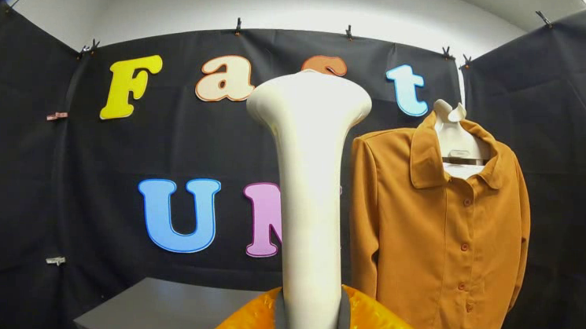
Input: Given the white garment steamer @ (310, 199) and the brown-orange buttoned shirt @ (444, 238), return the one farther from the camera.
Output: the brown-orange buttoned shirt
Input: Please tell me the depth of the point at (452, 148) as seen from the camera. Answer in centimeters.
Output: 43.8 centimeters
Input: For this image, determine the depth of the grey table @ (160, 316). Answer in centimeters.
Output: 36.9 centimeters
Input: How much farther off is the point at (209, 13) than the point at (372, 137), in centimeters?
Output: 57.3 centimeters
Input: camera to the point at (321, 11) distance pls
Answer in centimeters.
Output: 109.4 centimeters
